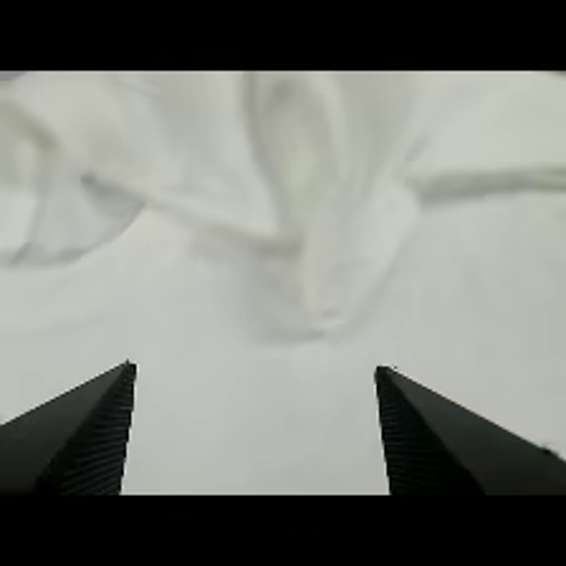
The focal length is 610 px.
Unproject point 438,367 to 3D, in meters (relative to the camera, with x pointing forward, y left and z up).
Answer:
(0.381, -0.109, -0.047)

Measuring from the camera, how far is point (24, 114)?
262 millimetres

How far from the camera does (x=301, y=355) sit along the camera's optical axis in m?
0.34

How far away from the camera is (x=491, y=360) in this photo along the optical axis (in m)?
0.40

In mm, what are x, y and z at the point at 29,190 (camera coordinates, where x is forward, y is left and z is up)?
(267, 103, 45)

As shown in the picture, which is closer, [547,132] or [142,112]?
[142,112]

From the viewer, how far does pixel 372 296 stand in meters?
0.35

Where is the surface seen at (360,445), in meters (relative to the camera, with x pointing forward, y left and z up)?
(0.361, -0.057, -0.091)

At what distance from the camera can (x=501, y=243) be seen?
39.5 cm

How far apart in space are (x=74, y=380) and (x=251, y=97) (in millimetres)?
164

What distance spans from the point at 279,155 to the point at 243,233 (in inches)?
1.80

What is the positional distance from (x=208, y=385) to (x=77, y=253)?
94 mm

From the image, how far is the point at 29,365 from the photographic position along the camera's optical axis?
0.894ft

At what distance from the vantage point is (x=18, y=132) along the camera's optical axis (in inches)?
10.32

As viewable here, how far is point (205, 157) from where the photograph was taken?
0.30 m

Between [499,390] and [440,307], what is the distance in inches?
3.16

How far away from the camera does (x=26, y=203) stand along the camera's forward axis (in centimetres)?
26.7

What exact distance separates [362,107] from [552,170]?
0.16m

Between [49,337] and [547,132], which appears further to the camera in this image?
[547,132]

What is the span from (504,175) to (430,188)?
6.1cm
